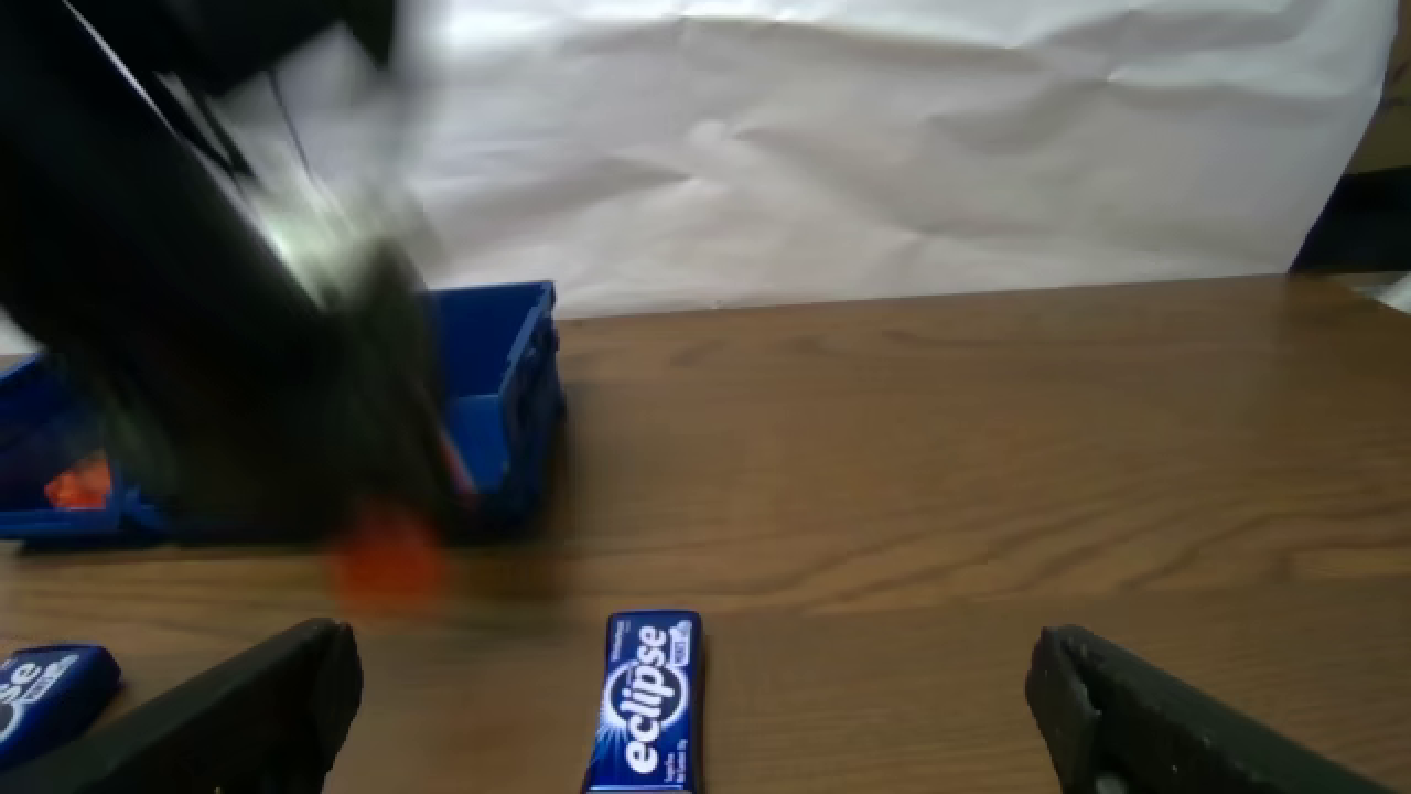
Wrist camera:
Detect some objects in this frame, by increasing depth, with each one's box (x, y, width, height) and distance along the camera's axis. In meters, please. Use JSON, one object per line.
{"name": "blue eclipse mint pack", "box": [584, 609, 119, 185], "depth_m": 0.246}
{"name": "blue eclipse mint pack", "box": [0, 644, 121, 126], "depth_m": 0.271}
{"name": "blue plastic bin", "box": [0, 282, 564, 258], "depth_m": 0.475}

